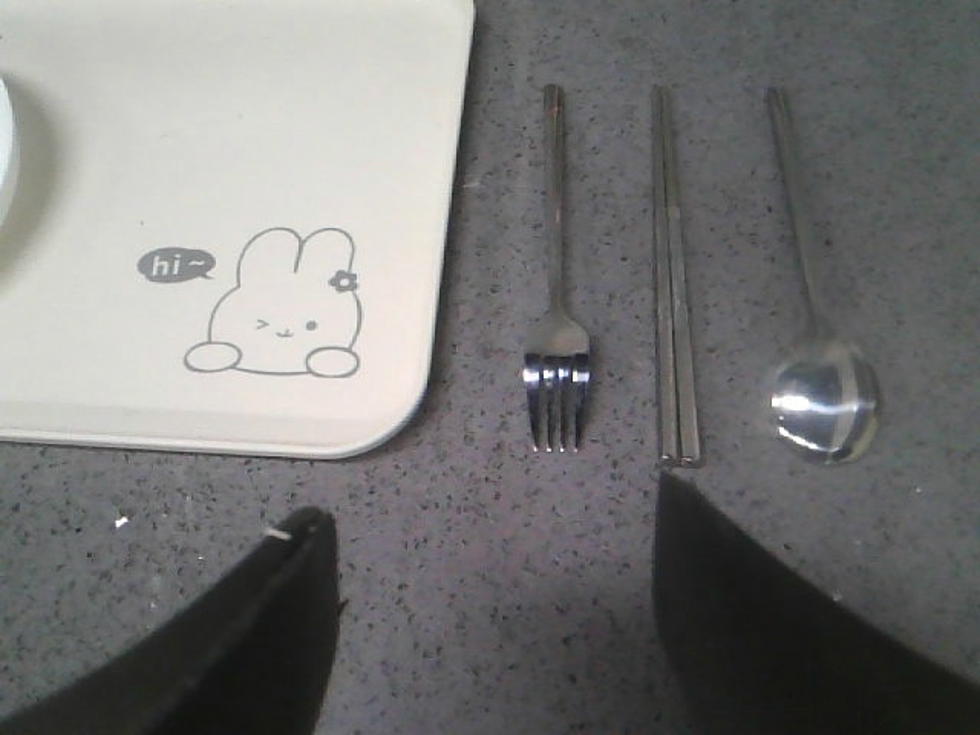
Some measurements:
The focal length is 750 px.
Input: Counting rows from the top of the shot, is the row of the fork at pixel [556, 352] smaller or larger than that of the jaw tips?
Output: The row number is smaller for the fork at pixel [556, 352].
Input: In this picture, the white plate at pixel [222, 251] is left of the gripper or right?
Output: Left, no doubt.
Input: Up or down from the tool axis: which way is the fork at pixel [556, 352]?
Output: Move down.
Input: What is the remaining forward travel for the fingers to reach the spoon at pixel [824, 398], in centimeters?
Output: Estimated 15.3 centimeters.
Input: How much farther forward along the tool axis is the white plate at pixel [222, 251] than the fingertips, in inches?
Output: About 8.4 inches.
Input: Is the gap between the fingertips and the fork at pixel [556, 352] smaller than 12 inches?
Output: Yep
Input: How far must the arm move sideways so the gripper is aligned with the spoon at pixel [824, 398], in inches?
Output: 4.7 inches right, roughly.
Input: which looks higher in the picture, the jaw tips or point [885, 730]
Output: In the picture, the jaw tips appear higher than point [885, 730].
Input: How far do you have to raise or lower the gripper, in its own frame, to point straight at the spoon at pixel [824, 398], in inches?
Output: Shift 1.7 inches down.
